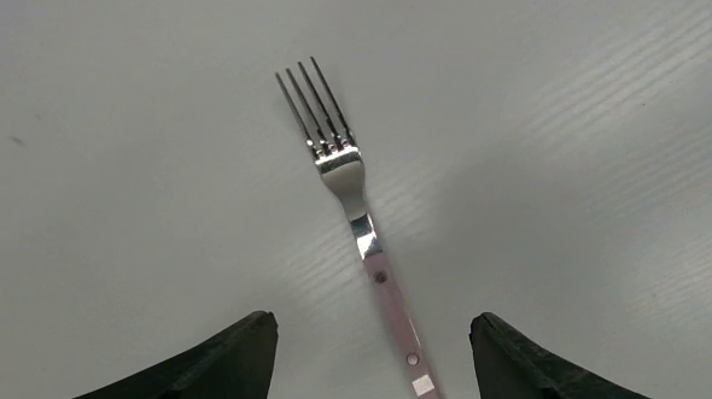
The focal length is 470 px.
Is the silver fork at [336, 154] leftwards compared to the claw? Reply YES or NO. YES.
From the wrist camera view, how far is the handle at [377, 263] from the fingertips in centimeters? 9.9 cm.
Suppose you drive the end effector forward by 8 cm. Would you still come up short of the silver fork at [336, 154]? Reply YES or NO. YES.
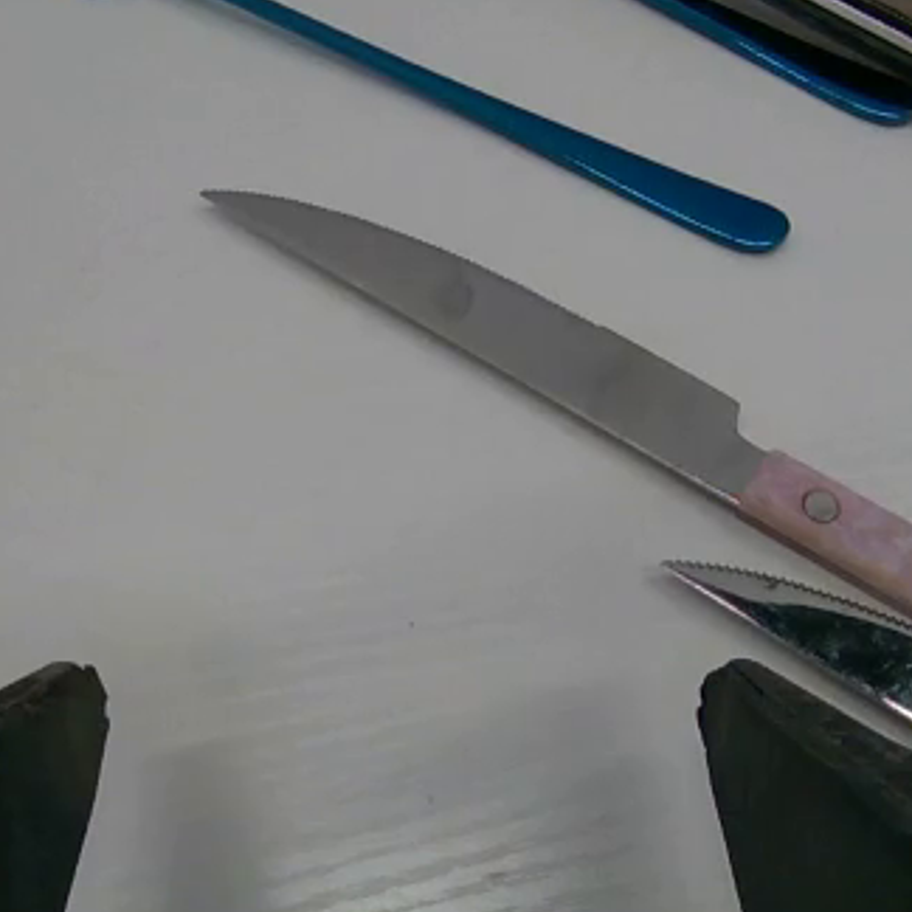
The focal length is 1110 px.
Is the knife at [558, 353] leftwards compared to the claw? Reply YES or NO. NO.
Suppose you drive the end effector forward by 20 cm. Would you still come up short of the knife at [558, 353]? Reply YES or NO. NO.
